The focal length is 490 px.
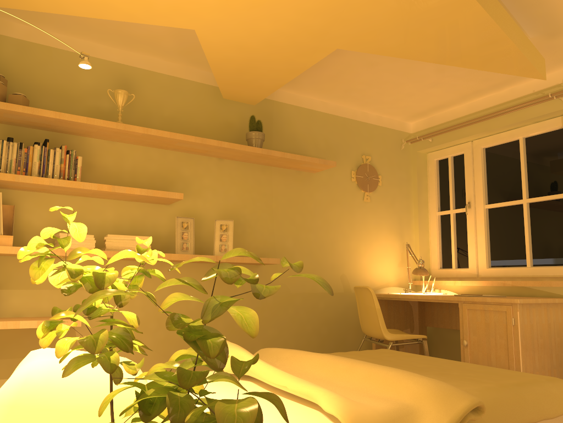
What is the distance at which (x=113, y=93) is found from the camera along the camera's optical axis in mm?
3358

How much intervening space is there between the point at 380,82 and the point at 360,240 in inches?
54.2

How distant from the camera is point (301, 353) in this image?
222cm

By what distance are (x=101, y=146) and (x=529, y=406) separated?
2.83 metres

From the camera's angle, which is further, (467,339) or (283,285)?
(283,285)

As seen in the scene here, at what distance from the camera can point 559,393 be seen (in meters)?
1.90

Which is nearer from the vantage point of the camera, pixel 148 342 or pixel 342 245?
pixel 148 342

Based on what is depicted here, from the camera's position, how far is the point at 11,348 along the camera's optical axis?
9.40 ft

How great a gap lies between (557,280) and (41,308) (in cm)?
362

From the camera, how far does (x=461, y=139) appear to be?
14.4 feet

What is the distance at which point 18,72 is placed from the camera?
3.06 meters

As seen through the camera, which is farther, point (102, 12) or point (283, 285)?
point (283, 285)

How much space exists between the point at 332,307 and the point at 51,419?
3140 millimetres

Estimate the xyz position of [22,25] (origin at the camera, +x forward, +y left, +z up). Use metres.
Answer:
(3.10, 1.65, 1.18)

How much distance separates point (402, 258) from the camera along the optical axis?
462 cm

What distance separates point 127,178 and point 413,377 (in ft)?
7.83

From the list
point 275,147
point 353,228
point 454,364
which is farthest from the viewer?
point 353,228

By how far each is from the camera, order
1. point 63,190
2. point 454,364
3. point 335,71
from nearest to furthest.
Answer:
1. point 454,364
2. point 63,190
3. point 335,71

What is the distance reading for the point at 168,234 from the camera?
3446 millimetres

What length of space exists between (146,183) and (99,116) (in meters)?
0.54

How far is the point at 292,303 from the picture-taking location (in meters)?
3.92

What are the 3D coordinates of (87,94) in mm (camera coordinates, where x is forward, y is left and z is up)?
(3264, 1301, 782)

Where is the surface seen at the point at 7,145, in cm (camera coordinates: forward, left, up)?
(279, 157, 38)
